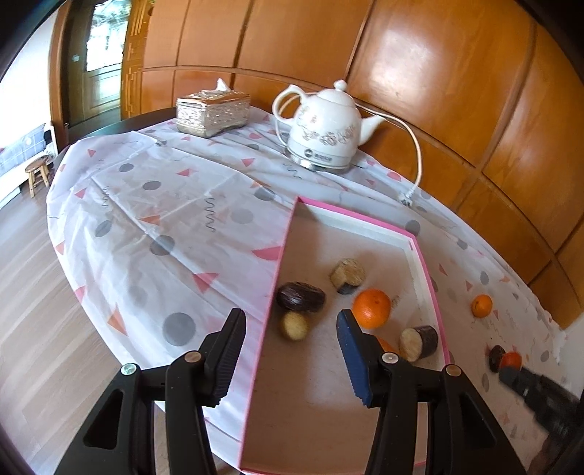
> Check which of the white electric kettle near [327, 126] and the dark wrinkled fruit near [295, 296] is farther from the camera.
I think the white electric kettle.
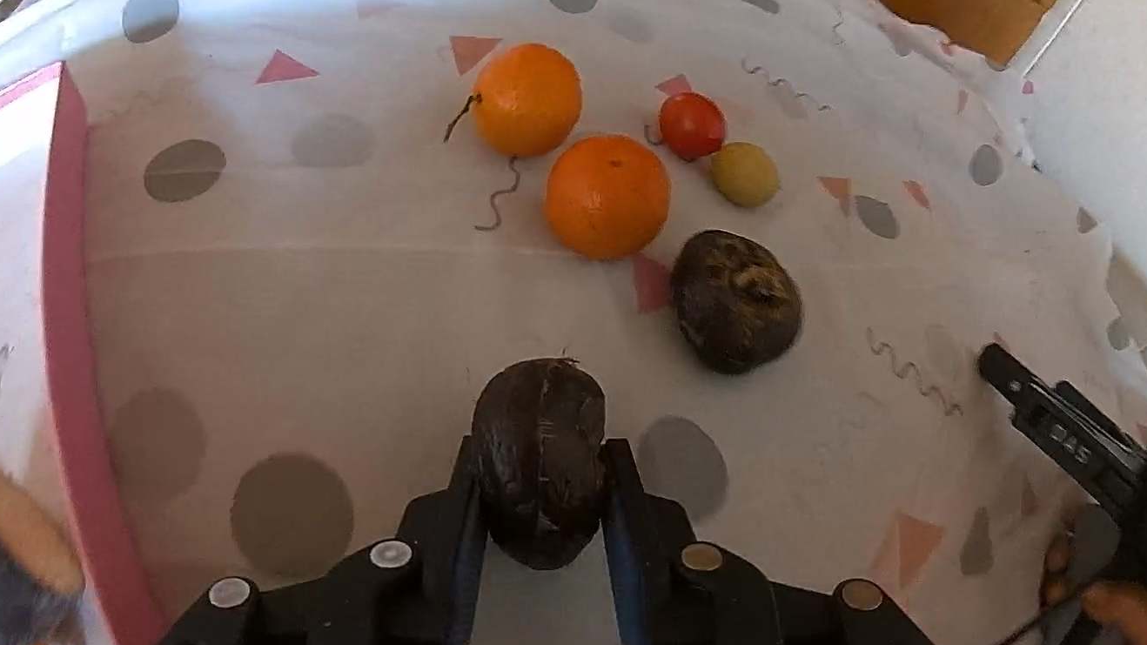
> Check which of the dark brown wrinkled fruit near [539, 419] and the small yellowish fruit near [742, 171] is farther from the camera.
I think the small yellowish fruit.
